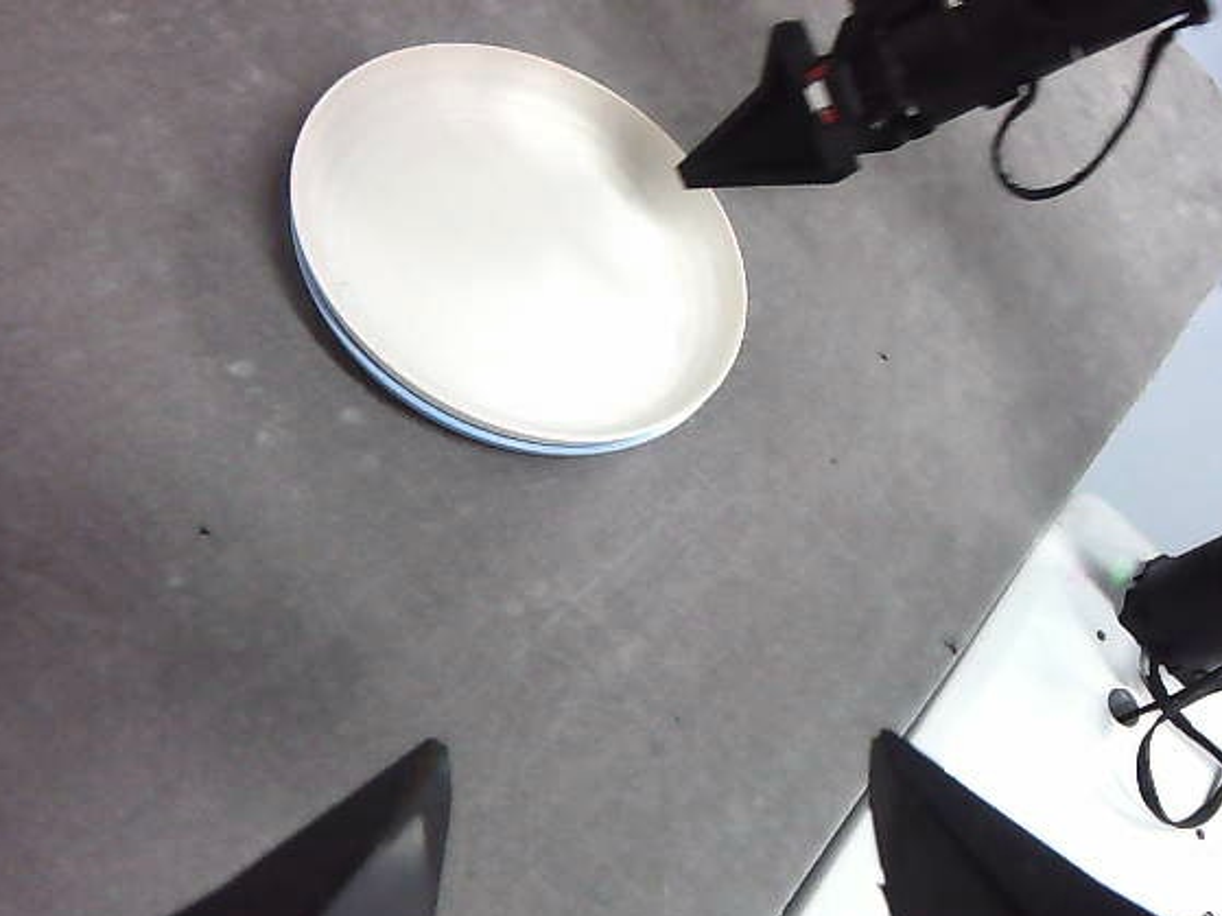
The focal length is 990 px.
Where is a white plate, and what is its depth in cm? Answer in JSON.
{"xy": [517, 241], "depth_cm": 45.9}
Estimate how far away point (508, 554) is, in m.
0.401
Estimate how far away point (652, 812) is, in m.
0.384
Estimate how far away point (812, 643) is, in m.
0.444
